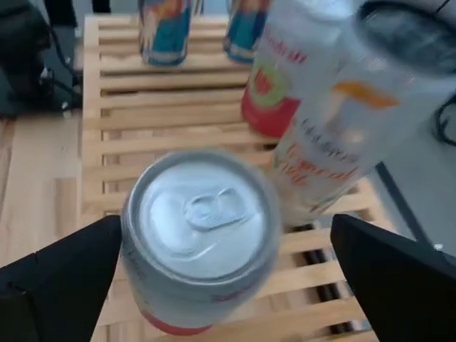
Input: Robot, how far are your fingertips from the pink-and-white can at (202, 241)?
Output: 1.2 centimetres
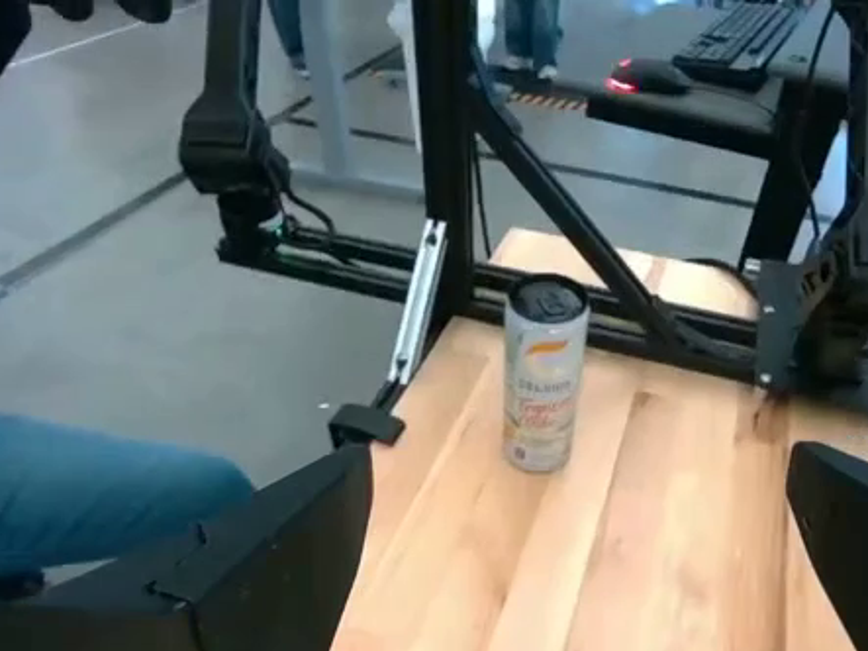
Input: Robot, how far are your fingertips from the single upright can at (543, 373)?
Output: 32.4 centimetres
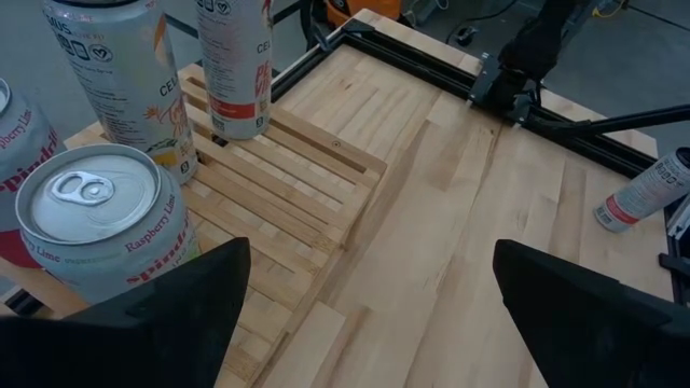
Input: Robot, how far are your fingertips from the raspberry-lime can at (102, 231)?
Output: 11.7 centimetres
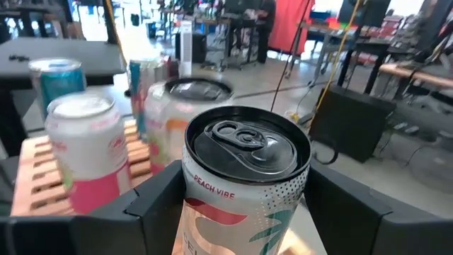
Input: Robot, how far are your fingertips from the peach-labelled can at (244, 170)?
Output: 2.3 centimetres
